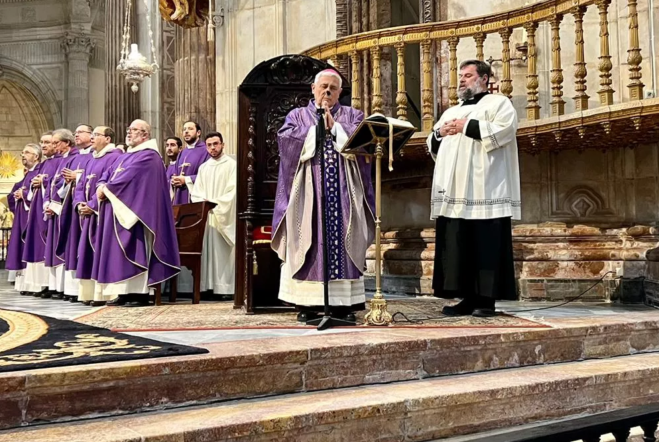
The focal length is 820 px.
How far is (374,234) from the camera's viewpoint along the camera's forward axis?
294 inches

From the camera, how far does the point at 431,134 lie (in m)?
6.86

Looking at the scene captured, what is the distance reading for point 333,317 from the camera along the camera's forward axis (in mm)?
5942

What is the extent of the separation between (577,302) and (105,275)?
4265 millimetres

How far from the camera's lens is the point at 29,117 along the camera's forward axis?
26.1 m

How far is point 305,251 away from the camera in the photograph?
19.1 ft

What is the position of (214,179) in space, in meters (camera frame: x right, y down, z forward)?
(-1.29, -0.46, 9.18)

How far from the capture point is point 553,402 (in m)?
4.49

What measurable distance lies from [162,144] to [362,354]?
12634 mm

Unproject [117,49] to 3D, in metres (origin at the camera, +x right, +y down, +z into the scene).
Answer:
(-3.97, -3.22, 15.14)

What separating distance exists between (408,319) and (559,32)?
10.9 feet

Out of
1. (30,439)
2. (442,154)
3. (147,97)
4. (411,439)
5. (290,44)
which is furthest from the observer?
(147,97)

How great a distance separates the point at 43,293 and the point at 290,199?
4.55 metres

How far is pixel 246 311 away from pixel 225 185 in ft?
9.20

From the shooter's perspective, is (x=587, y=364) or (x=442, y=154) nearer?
(x=587, y=364)

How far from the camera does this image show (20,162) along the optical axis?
2574 cm

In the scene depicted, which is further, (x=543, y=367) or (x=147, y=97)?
(x=147, y=97)

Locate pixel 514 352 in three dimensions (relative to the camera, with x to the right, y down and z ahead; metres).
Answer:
(1.11, 0.79, 5.05)

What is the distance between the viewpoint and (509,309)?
23.0ft

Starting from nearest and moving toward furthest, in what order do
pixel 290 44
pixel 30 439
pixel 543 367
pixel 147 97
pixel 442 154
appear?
1. pixel 30 439
2. pixel 543 367
3. pixel 442 154
4. pixel 290 44
5. pixel 147 97

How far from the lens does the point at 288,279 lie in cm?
603

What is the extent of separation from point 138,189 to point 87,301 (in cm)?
135

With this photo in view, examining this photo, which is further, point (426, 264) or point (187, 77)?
point (187, 77)
